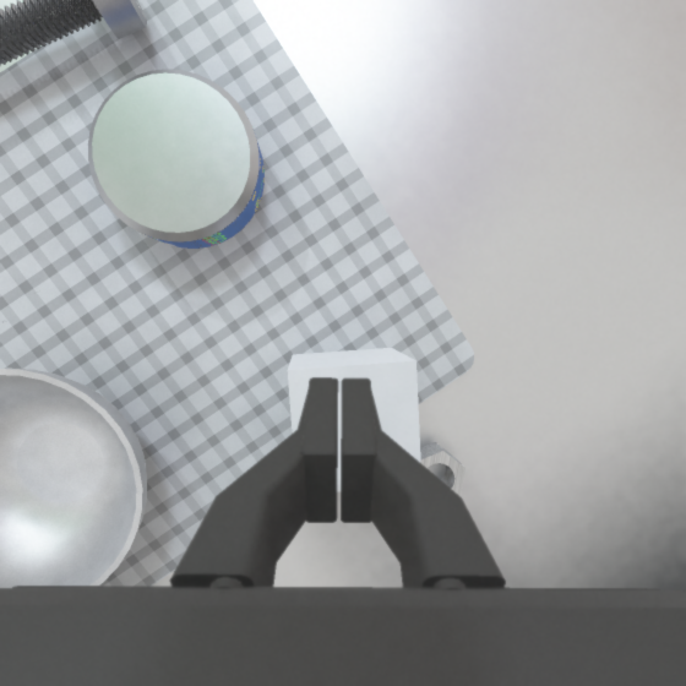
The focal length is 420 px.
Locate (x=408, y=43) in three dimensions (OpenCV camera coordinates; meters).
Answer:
(0.039, -0.179, 0.249)

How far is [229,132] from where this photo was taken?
0.210 m

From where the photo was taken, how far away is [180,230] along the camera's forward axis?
212 mm

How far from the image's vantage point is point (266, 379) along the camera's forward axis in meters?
0.258

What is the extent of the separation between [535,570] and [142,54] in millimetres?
406

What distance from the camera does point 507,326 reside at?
0.270m

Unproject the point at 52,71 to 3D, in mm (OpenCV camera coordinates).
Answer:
(-162, -151, 233)

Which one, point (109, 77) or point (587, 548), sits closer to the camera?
point (109, 77)

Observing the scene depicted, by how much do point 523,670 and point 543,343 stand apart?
0.824 ft

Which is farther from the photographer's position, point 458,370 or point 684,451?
point 684,451

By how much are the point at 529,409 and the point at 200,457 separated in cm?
21.5

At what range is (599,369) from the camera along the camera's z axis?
0.277m

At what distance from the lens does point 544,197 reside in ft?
0.865

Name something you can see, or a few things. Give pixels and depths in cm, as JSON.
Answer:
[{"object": "bolt", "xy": [61, 20], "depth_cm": 21.1}, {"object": "nut", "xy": [440, 456], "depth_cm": 25.6}, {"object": "can", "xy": [177, 158], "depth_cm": 20.9}, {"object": "bowl", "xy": [65, 482], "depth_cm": 25.0}]

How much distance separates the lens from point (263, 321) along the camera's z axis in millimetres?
254

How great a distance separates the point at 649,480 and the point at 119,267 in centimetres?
37.3

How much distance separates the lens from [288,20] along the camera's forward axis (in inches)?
9.54
